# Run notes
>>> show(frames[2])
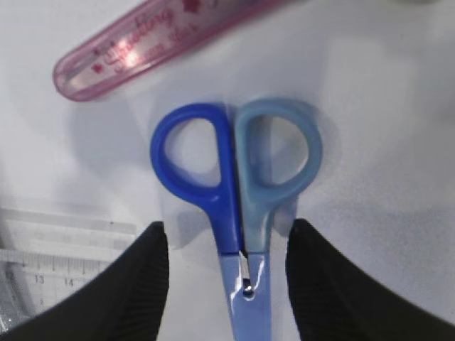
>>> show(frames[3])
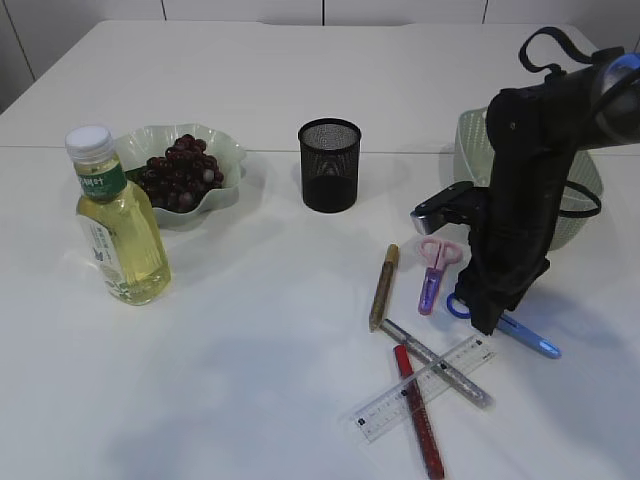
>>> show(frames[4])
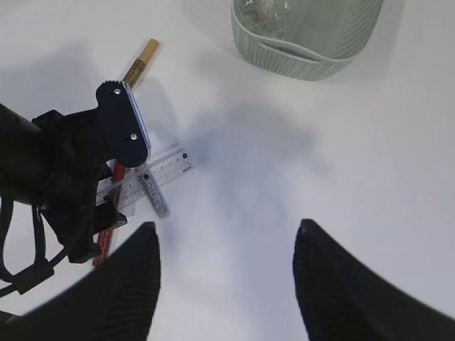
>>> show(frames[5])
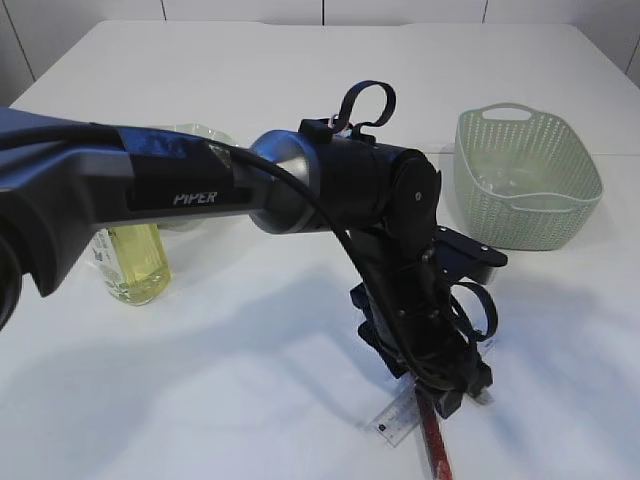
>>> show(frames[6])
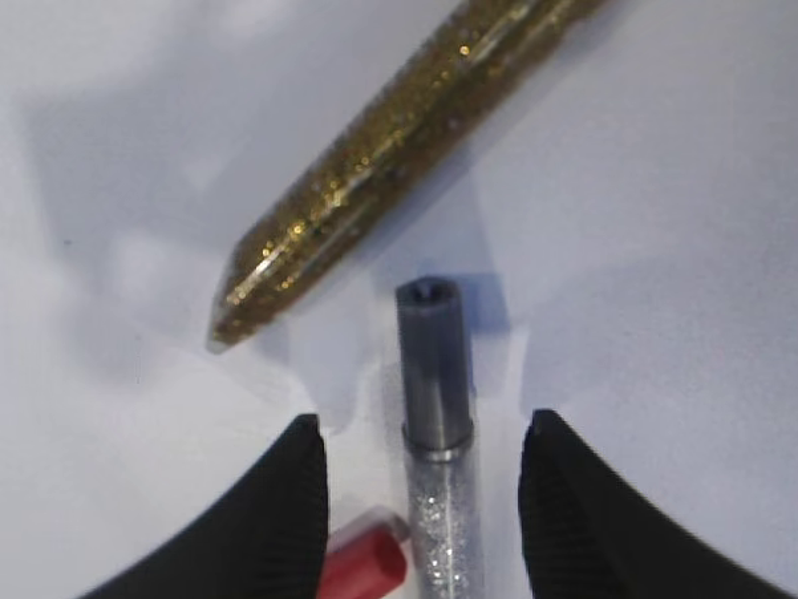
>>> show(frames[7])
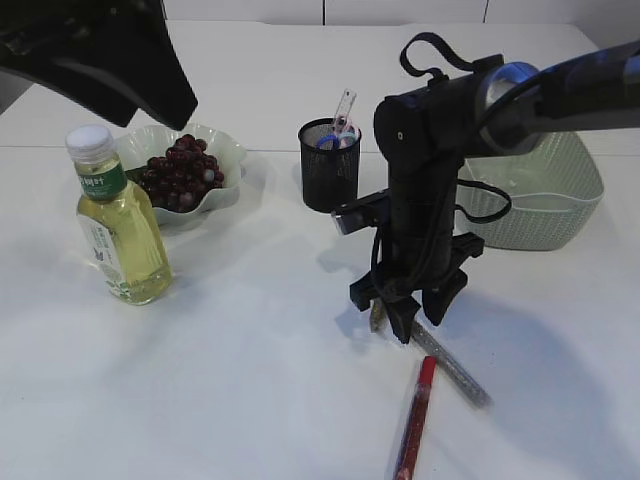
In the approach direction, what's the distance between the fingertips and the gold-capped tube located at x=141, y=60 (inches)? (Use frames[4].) 13.5
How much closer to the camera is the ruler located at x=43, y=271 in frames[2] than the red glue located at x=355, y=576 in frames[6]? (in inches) 0.8
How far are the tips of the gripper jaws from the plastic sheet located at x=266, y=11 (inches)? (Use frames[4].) 14.5
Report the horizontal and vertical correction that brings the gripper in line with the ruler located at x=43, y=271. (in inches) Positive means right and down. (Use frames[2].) -2.4, 0.4
